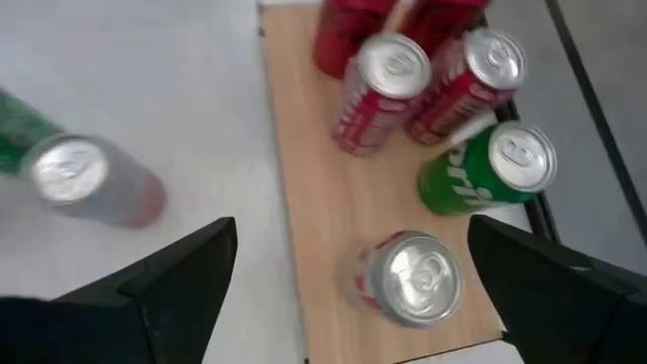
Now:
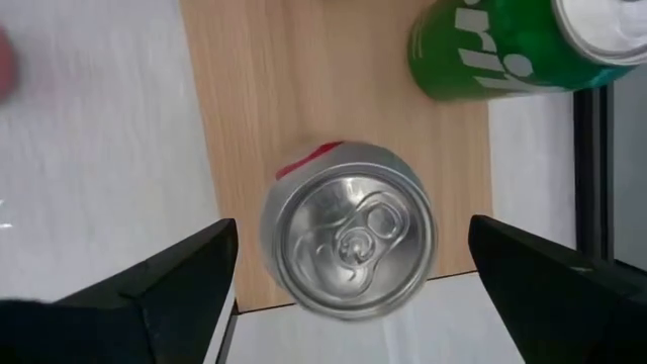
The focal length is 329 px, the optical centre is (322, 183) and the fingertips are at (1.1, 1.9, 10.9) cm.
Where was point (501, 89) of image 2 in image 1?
[478, 205]
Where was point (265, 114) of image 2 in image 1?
[332, 229]
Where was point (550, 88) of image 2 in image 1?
[502, 203]
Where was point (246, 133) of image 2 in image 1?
[319, 244]
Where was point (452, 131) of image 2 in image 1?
[452, 233]
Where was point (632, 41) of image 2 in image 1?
[530, 181]
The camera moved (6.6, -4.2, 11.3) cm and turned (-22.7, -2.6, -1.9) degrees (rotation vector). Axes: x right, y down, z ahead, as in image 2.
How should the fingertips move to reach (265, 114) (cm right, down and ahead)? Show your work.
Same point in image 1: (332, 229)
Lens distortion: small
Without the rotation = (332, 229) rotated by (22.7, 2.6, 1.9) degrees = (348, 97)
Shift in x = 348 - 265 = 83 px
Pixels from centre = 348 - 322 = 26 px
Depth = (focal length * move right - pixels from centre * move ahead) / shift = (329 * 6.6 - 26 * 11.3) / 83 = (2171.4 - 293.8) / 83 = 1877.6 / 83 = 22.6 cm
Right of the camera = (x - centre x) * depth / focal length = (265 - 322) * 22.6 / 329 = -3.9 cm
Down from the camera = (y - centre y) * depth / focal length = (114 - 183) * 22.6 / 329 = -4.7 cm
Offset = (right, down, depth) - fingertips = (-3.9, -4.7, 22.6) - (1.1, 1.9, 10.9) = (-5.0, -6.6, 11.7) cm
Between the fingers? no
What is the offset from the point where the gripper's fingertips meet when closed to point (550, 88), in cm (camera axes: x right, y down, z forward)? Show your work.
Same point in image 1: (502, 203)
Lens distortion: small
Without the rotation = (502, 203) rotated by (22.7, 2.6, 1.9) degrees = (534, 74)
Shift in x = 534 - 550 = -16 px
Pixels from centre = 534 - 322 = 212 px
Depth = (focal length * move right - pixels from centre * move ahead) / shift = (329 * 6.6 - 212 * 11.3) / (-16) = (2171.4 - 2395.6) / (-16) = -224.2 / (-16) = 14.0 cm
Right of the camera = (x - centre x) * depth / focal length = (550 - 322) * 14.0 / 329 = 9.7 cm
Down from the camera = (y - centre y) * depth / focal length = (88 - 183) * 14.0 / 329 = -4.0 cm
Offset = (right, down, depth) - fingertips = (9.7, -4.0, 14.0) - (1.1, 1.9, 10.9) = (8.6, -5.9, 3.1) cm
Between the fingers? no
